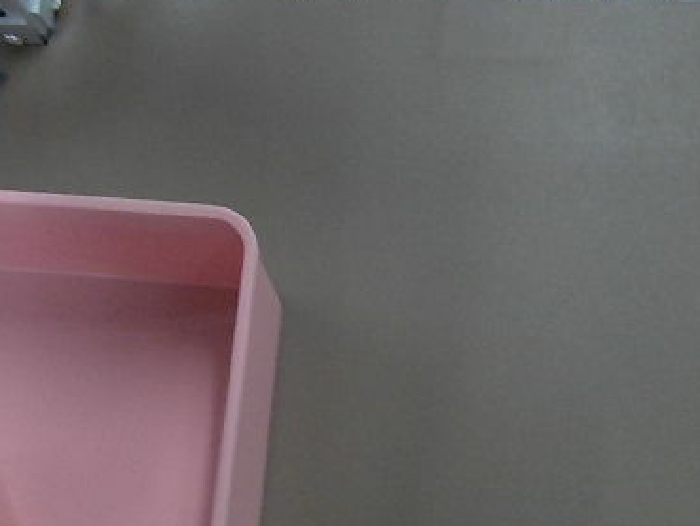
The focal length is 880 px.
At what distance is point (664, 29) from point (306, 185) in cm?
17.5

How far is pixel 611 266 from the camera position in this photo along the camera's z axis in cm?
37.3

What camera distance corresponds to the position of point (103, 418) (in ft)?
1.239

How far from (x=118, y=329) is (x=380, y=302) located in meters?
0.115

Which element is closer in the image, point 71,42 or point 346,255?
point 346,255

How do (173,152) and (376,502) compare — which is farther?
(173,152)

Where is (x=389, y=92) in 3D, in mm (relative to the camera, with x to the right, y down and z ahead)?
(18, -77, 396)

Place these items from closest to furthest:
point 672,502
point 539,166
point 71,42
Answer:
point 672,502 < point 539,166 < point 71,42

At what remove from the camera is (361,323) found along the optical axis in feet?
1.239

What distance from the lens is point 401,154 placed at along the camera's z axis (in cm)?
39.0

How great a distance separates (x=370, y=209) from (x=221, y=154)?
0.073m

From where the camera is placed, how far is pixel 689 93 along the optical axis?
15.10 inches

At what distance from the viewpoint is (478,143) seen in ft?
1.273

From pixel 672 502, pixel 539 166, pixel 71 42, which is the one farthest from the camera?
pixel 71 42

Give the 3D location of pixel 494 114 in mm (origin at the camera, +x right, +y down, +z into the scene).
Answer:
(64, -66, 390)

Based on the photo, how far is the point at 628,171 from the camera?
38.0 centimetres

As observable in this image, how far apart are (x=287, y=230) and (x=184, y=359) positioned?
0.234 feet

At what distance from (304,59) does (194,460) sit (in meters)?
0.185

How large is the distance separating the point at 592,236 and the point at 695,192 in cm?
4.8

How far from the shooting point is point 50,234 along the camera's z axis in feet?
1.084

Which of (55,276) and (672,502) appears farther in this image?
(55,276)

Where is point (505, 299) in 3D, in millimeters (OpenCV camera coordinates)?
(66, 15, 374)

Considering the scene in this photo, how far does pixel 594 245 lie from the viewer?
37.5 cm
